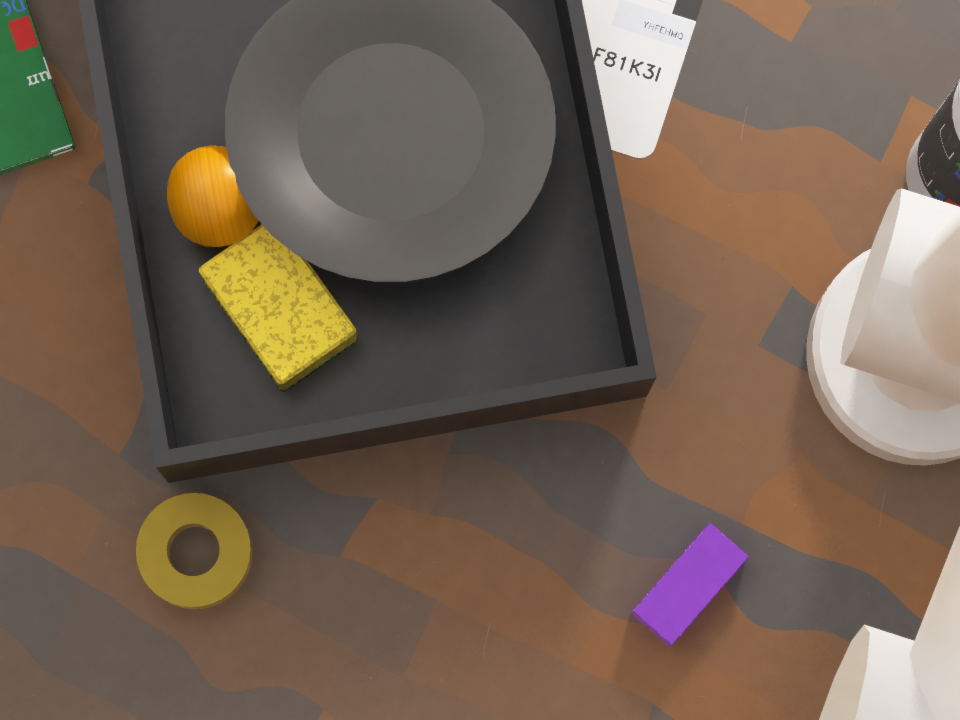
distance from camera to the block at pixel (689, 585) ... 1.58 m
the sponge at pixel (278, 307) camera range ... 1.59 m
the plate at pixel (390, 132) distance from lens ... 1.60 m
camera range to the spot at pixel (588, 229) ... 1.63 m
